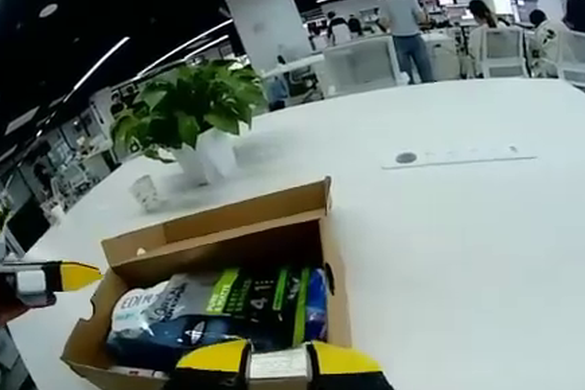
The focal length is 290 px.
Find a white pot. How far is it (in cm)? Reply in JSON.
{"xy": [206, 164], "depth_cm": 66.9}
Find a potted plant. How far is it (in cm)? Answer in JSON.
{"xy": [186, 113], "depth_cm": 57.2}
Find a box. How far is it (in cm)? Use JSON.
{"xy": [279, 227], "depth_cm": 27.6}
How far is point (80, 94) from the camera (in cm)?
465.0
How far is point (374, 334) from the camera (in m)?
0.23
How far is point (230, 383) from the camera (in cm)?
6.8
